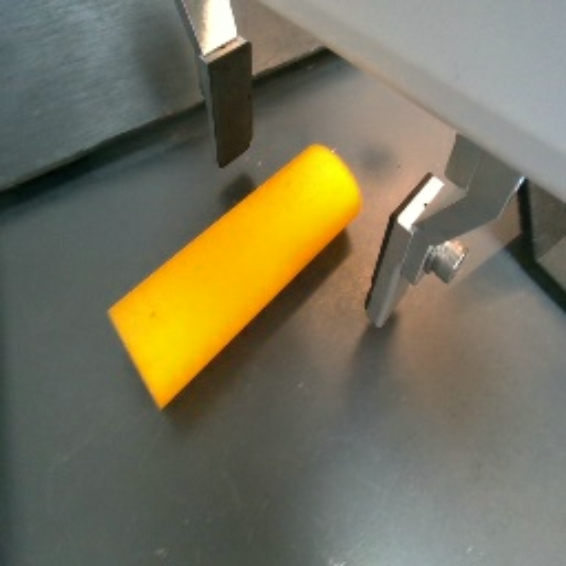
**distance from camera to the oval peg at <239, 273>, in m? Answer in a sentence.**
The camera sees the oval peg at <239, 273> at a depth of 0.122 meters.

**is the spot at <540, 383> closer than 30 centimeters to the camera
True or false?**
true

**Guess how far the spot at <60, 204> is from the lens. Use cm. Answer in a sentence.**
From where the picture was taken, the spot at <60, 204> is about 16.8 centimeters away.

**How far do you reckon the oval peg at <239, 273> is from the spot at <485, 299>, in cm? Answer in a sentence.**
Taking depth into account, the oval peg at <239, 273> and the spot at <485, 299> are 10.0 centimeters apart.

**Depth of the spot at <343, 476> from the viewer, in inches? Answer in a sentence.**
The distance between the lens and the spot at <343, 476> is 4.3 inches.

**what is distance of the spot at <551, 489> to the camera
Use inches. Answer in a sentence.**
Relative to the camera, the spot at <551, 489> sits at a depth of 4.3 inches.

